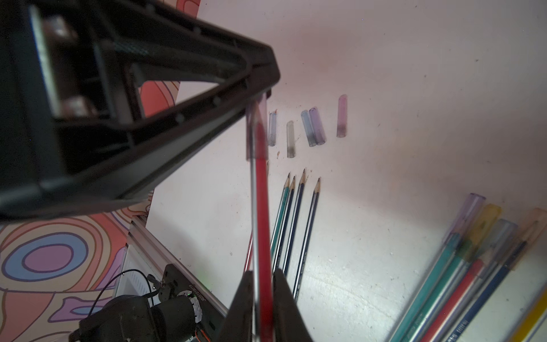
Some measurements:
Is the robot's tool lined up with the bare-tipped black pencil @ 318,187, allowing 4 cm of error? Answer yes or no.

no

What's the approach-axis offset to the bare-tipped black pencil @ 318,187 from the fingertips? A rough figure will do.

The bare-tipped black pencil @ 318,187 lies ahead of the gripper tips, along the gripper axis, by 15 cm.

